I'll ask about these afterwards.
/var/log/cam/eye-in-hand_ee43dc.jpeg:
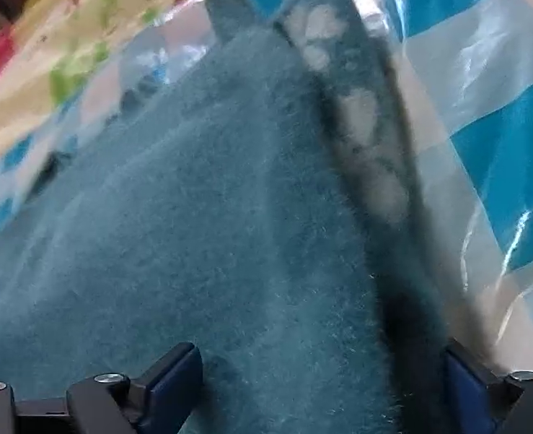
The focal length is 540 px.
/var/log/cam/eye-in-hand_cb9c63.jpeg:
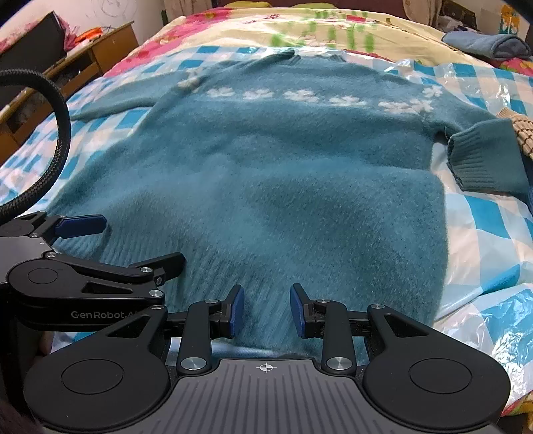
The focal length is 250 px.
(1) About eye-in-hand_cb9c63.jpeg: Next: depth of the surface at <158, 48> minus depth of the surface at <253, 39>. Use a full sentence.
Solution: Relative to the surface at <253, 39>, the surface at <158, 48> is further back by 17.4 cm.
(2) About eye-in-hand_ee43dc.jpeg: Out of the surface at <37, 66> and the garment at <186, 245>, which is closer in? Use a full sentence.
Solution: From the camera's viewpoint, the closer of the surface at <37, 66> and the garment at <186, 245> is the garment at <186, 245>.
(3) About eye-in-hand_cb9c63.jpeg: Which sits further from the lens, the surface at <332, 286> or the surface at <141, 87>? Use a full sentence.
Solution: Between the surface at <141, 87> and the surface at <332, 286>, the object deeper in the scene is the surface at <141, 87>.
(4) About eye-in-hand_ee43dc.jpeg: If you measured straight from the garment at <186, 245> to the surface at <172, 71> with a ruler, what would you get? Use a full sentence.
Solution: Going straight from the garment at <186, 245> to the surface at <172, 71> covers 23.4 cm.
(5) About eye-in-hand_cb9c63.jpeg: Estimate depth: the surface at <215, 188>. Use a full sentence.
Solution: From where the picture was taken, the surface at <215, 188> is about 24.5 cm away.
